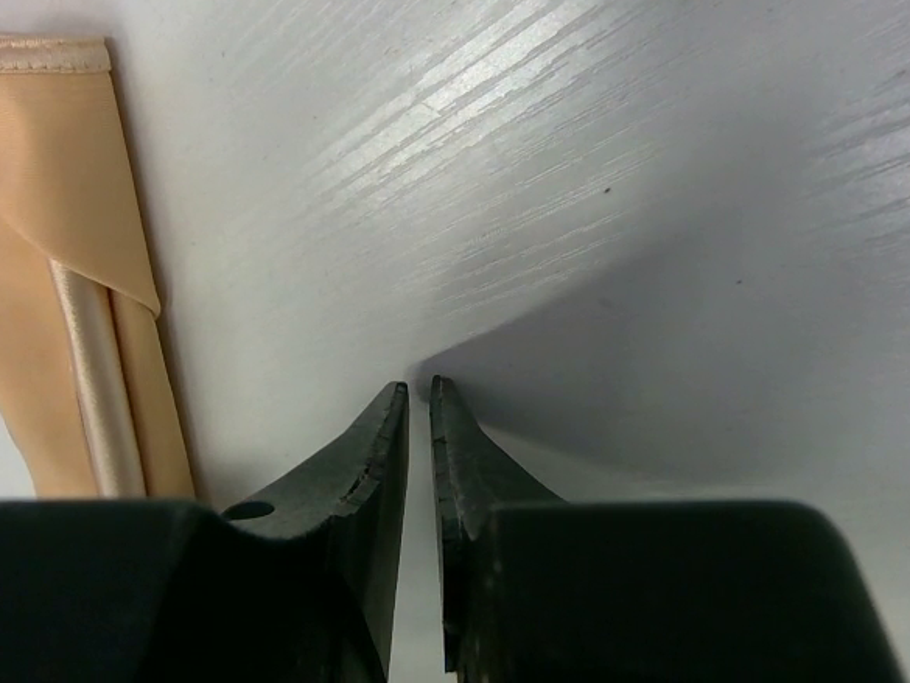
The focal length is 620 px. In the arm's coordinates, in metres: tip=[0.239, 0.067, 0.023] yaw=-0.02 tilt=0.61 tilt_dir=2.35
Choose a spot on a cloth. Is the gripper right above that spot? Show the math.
Cloth: at (19, 157)
Spot straight below the gripper: (427, 385)
Gap right in the picture ≈ -0.095 m
Gap up in the picture ≈ 0.053 m
Picture right, in the arm's axes = (cos(yaw), sin(yaw)) = (cos(-0.02), sin(-0.02)) = (1.000, -0.020)
Picture up, in the arm's axes = (-sin(yaw), cos(yaw)) = (0.020, 1.000)
Move = gap right × picture right + gap up × picture up = -0.095 × (1.000, -0.020) + 0.053 × (0.020, 1.000) = (-0.094, 0.055) m
Target = tip + move = (0.239, 0.067) + (-0.094, 0.055) = (0.145, 0.122) m
Length of the move = √((-0.094)² + 0.055²) = 0.109 m
Lined up (within 0.02 m)? 0.109 ≥ 0.02, so no
